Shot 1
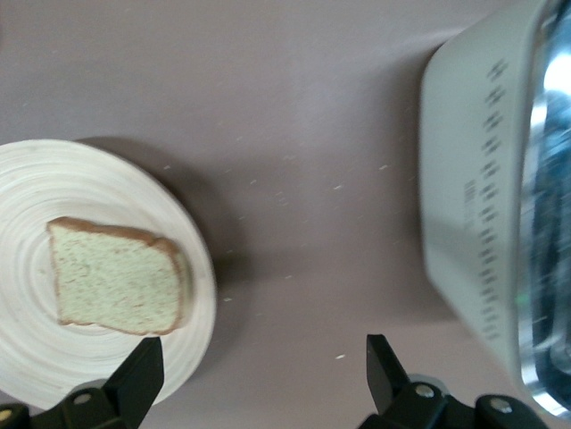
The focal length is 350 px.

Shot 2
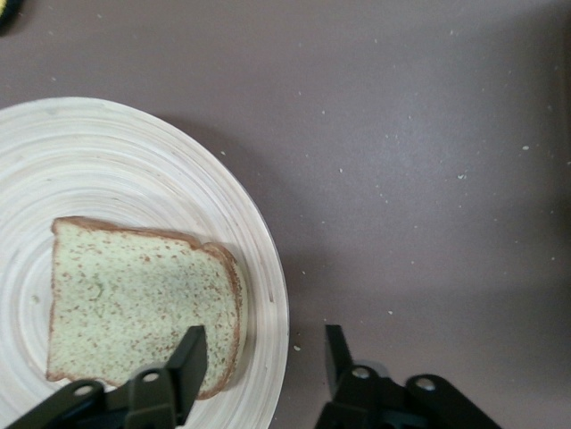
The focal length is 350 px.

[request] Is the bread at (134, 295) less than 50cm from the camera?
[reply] yes
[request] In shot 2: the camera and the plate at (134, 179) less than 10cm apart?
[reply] no
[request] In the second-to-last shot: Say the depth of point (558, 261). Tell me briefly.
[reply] The camera is separated from point (558, 261) by 16.6cm.
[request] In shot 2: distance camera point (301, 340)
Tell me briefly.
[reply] Point (301, 340) has a depth from the camera of 25.2cm.
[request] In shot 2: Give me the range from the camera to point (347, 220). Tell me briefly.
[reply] From the lens, point (347, 220) is about 24.7cm away.
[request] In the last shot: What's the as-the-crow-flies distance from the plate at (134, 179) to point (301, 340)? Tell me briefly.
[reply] Between the plate at (134, 179) and point (301, 340), the distance is 16.6cm.
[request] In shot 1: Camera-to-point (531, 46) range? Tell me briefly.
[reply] Point (531, 46) has a depth from the camera of 14.8cm.
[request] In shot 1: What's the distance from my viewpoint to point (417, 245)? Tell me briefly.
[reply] The camera sees point (417, 245) at a depth of 35.0cm.
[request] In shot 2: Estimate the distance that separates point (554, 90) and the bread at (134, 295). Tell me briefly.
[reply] The direct distance between point (554, 90) and the bread at (134, 295) works out to 31.4cm.
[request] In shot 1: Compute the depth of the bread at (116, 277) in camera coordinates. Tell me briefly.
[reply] The z-distance from the camera to the bread at (116, 277) is 34.0cm.
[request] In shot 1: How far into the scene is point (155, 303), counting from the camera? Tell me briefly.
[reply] Point (155, 303) has a depth from the camera of 34.2cm.
